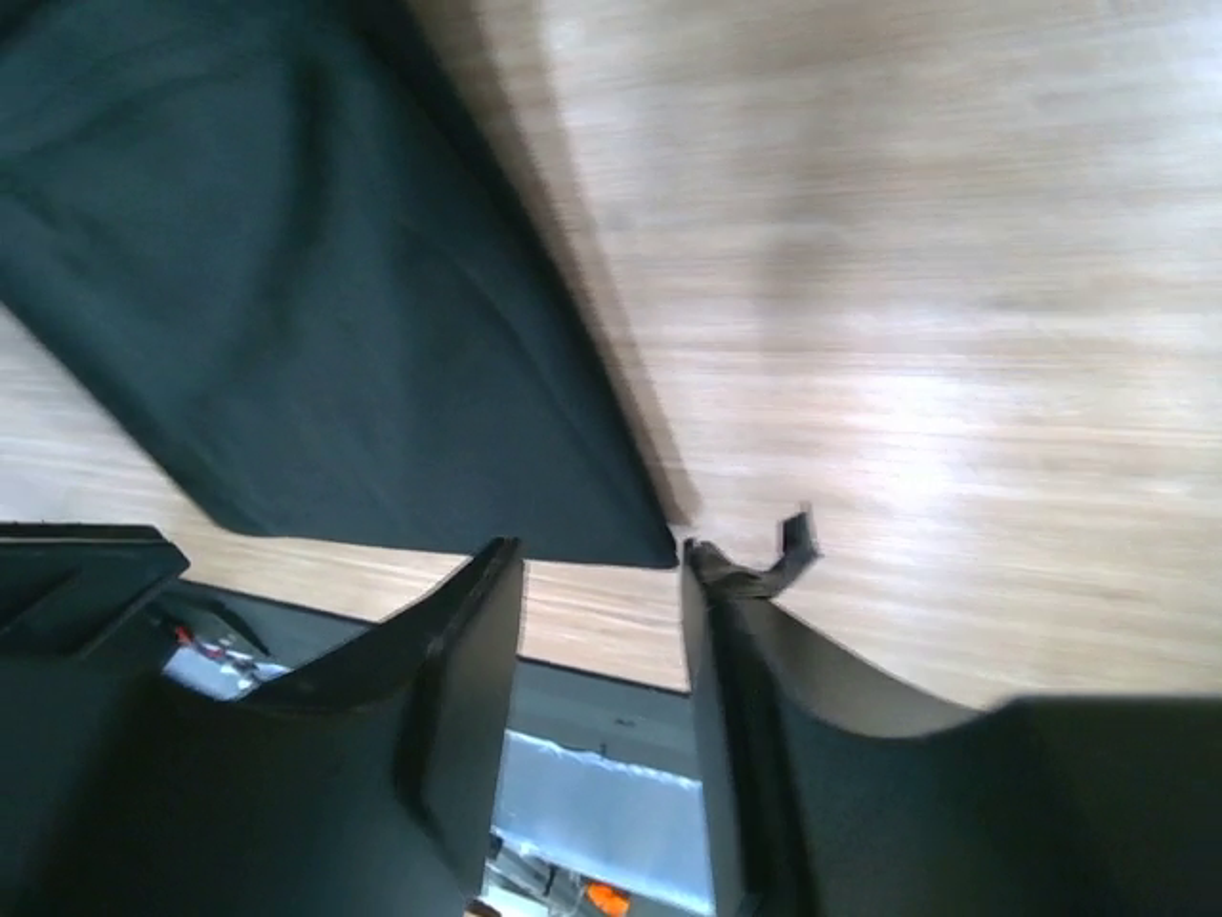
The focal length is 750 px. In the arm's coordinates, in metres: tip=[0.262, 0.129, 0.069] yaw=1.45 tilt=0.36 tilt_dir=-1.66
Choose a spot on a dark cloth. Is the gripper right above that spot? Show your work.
Dark cloth: at (273, 247)
Where the gripper would land: (691, 352)
Offset right in the picture ≈ -0.107 m
Offset up in the picture ≈ 0.013 m
Picture right, in the arm's axes = (cos(yaw), sin(yaw)) = (cos(1.45), sin(1.45)) = (0.121, 0.993)
Picture up, in the arm's axes = (-sin(yaw), cos(yaw)) = (-0.993, 0.121)
Move = offset right * picture right + offset up * picture up = -0.107 * (0.121, 0.993) + 0.013 * (-0.993, 0.121) = (-0.026, -0.105) m
Goal = tip + move = (0.262, 0.129) + (-0.026, -0.105) = (0.236, 0.024) m
Distance to move = sqrt((-0.026)^2 + (-0.105)^2) = 0.108 m
Lined up (within 0.02 m)? 0.108 >= 0.02, so no
